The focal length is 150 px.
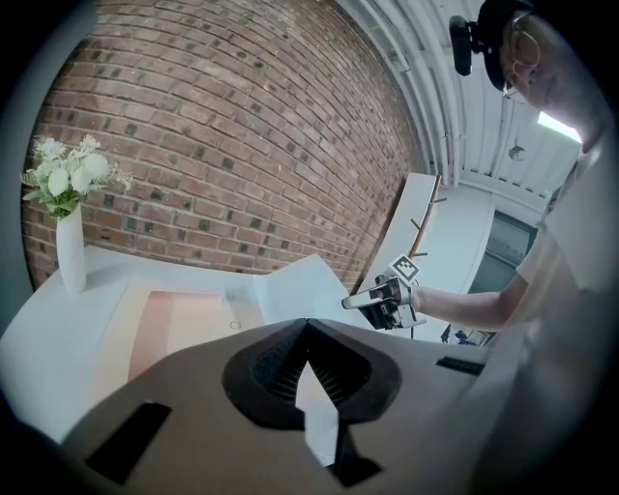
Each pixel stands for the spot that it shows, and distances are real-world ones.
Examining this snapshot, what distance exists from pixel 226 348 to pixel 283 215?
2.064 feet

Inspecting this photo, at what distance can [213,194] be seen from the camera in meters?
0.45

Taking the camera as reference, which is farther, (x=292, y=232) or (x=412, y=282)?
(x=292, y=232)

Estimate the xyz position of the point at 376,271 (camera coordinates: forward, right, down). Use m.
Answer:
(1.244, 0.623, 0.210)

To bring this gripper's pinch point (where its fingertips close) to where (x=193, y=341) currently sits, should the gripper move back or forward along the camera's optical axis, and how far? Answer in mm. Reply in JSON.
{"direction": "forward", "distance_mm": 119}

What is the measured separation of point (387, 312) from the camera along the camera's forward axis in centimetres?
27.8

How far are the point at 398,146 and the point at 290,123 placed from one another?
110.2 centimetres

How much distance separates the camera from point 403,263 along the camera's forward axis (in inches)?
11.72

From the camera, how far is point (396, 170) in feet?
3.63

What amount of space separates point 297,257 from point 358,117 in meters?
0.91

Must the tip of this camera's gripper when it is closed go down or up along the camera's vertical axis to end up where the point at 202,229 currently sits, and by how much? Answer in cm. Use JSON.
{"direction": "up", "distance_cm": 12.2}

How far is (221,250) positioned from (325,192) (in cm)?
57.8

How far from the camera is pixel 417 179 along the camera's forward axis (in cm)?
110.0

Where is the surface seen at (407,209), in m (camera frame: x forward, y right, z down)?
(1.139, 0.893, -0.349)

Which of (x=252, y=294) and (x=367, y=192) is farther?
(x=367, y=192)

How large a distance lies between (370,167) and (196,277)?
1150mm

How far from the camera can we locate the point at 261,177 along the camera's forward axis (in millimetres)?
527

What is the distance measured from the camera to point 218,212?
1.578 feet

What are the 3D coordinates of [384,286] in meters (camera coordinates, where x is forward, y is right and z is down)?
(0.283, 0.162, 0.082)

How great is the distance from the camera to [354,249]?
1131 mm

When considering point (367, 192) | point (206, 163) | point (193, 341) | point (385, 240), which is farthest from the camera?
point (385, 240)

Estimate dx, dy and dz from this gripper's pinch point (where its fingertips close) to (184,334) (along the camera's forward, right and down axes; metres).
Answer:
(0.121, -0.275, 0.133)

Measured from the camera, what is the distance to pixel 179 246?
43.1 centimetres

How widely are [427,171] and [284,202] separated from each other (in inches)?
98.84

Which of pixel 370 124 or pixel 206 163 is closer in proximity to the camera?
pixel 206 163

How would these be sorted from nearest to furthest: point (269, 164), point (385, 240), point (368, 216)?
point (269, 164), point (368, 216), point (385, 240)

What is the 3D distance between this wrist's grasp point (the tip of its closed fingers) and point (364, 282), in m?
1.33
